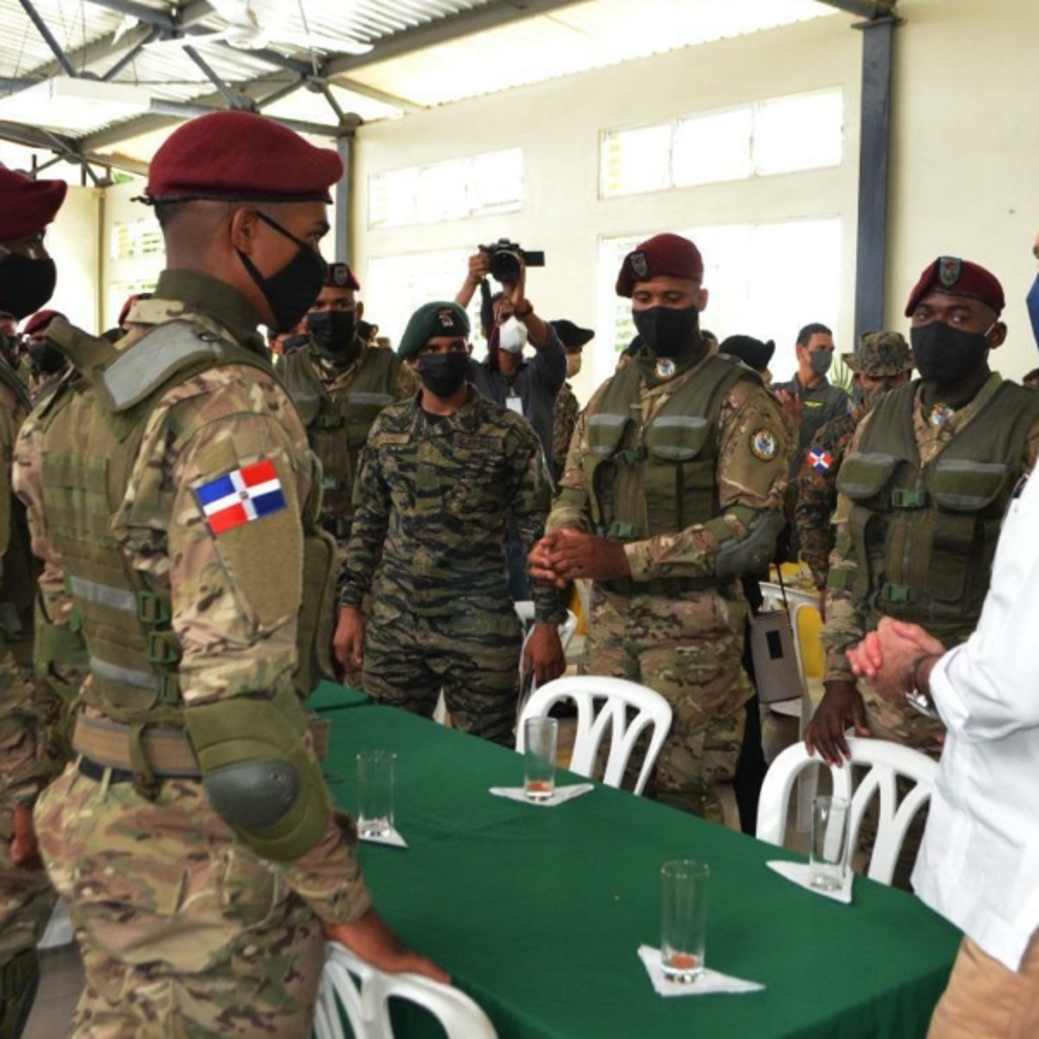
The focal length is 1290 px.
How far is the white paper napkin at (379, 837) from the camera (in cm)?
202.9
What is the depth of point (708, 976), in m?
1.542
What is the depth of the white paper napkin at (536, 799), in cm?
226.2
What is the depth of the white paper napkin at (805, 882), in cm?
190.1
